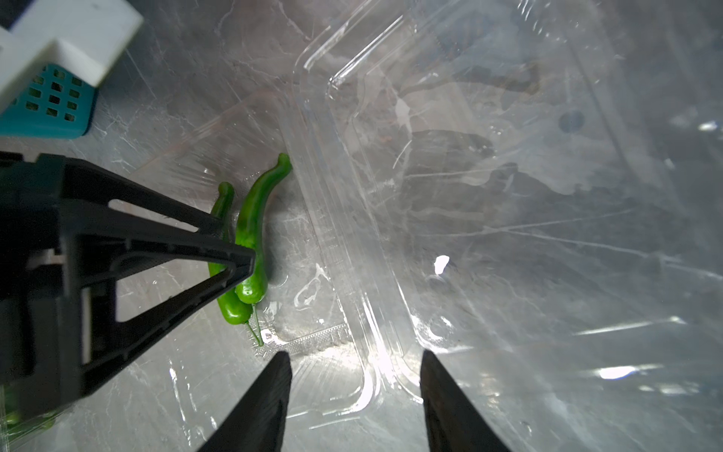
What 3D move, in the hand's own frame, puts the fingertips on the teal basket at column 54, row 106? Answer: Left 271 millimetres, up 73 millimetres, forward 180 millimetres.
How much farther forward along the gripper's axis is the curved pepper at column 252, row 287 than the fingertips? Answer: About 82 millimetres.
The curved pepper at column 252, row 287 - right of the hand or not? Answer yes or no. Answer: No.
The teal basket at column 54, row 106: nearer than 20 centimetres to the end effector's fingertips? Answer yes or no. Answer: No.
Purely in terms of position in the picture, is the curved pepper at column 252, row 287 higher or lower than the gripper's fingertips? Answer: Higher.
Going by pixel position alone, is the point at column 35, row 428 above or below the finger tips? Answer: Below.
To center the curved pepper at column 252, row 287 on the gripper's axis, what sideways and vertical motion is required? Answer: Left 75 millimetres, down 35 millimetres.
